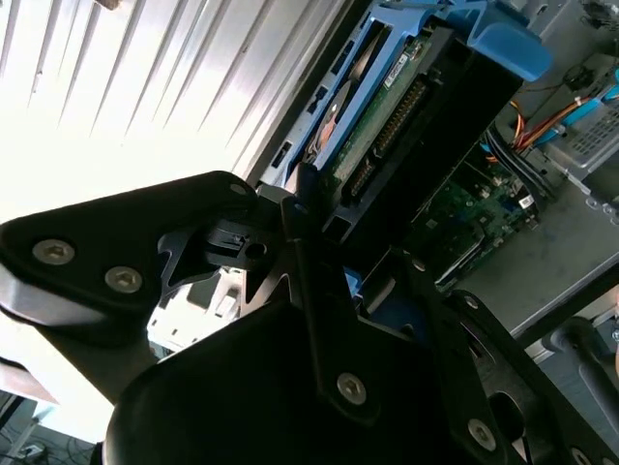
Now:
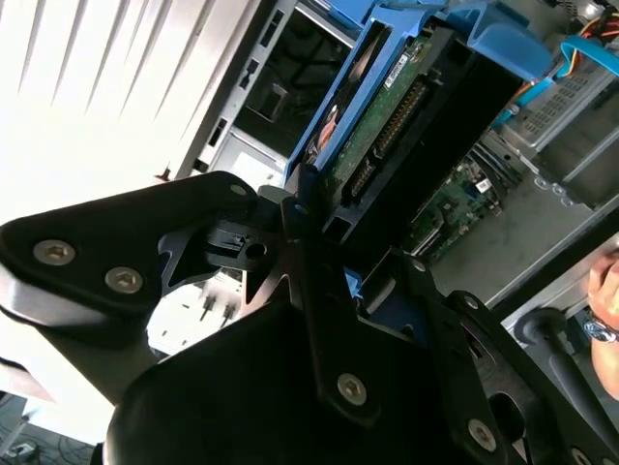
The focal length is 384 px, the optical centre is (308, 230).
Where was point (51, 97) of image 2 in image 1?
[95, 113]
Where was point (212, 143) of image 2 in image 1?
[274, 166]
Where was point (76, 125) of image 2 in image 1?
[118, 140]
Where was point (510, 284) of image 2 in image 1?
[555, 299]
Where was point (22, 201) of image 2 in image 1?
hidden
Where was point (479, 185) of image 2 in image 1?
[522, 201]
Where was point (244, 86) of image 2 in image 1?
[311, 112]
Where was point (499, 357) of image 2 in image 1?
on the gripper
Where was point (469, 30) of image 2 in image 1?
on the gripper
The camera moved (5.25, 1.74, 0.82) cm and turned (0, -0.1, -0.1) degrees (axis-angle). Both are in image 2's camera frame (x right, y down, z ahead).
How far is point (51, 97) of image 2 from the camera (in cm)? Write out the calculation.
Match in image 1: (95, 113)
Lens distortion: small
Corrected for the turn = (95, 113) rotated by (0, 0.1, 0.1) degrees = (96, 113)
Disparity in x = 96 − 51 = 45 px
Pixels from centre = 96 − 308 = -212 px
Depth = (focal length × move right − pixels from centre × move ahead) / disparity = (384 × 5.25 − (-212) × 0.82) / 45 = (2016 − (-173.84)) / 45 = 2189.84 / 45 = 48.7 cm
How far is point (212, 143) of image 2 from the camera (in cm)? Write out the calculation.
Match in image 1: (274, 166)
Lens distortion: small
Corrected for the turn = (274, 166) rotated by (0, 0.1, 0.1) degrees = (275, 166)
Disparity in x = 275 − 212 = 63 px
Pixels from centre = 275 − 308 = -33 px
Depth = (focal length × move right − pixels from centre × move ahead) / disparity = (384 × 5.25 − (-33) × 0.82) / 63 = (2016 − (-27.06)) / 63 = 2043.06 / 63 = 32.4 cm
